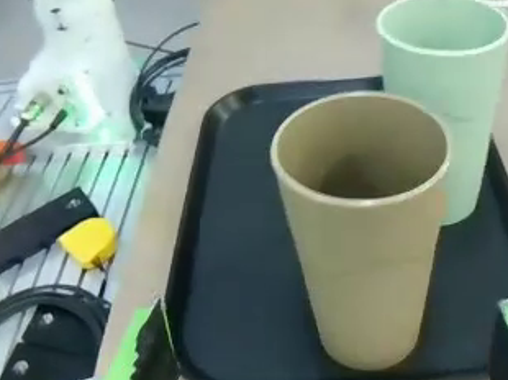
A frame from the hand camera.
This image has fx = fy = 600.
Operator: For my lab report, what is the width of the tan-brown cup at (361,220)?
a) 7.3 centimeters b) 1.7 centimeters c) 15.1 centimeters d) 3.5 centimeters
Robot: a)
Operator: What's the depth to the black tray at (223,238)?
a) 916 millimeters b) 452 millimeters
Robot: b)
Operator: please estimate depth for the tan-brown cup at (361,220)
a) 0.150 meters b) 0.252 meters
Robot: b)
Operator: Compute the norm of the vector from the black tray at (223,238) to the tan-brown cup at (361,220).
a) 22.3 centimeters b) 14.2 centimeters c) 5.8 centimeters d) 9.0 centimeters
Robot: a)
